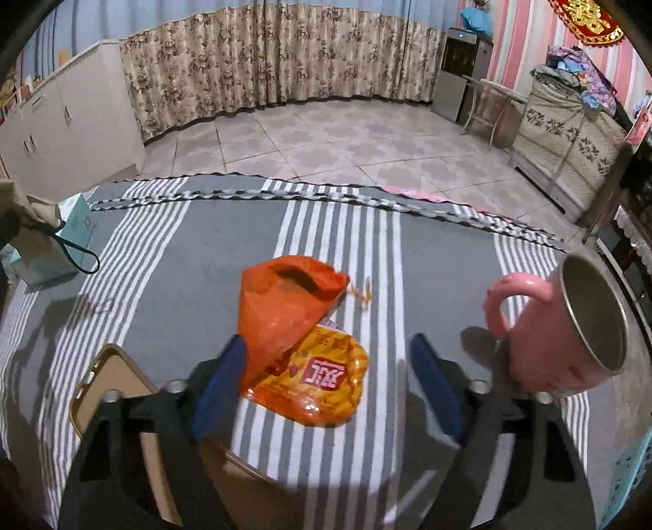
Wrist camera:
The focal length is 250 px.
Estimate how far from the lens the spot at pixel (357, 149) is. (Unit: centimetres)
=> The depth is 129.3 centimetres.
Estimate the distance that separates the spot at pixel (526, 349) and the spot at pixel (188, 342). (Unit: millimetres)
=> Straight line: 195 millimetres.
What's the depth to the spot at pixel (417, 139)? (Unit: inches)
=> About 58.5 inches from the camera.
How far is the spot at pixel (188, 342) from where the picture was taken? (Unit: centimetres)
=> Looks like 12.8 centimetres.
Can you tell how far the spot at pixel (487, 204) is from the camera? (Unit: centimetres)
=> 107.4 centimetres from the camera.
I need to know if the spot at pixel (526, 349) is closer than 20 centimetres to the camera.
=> yes
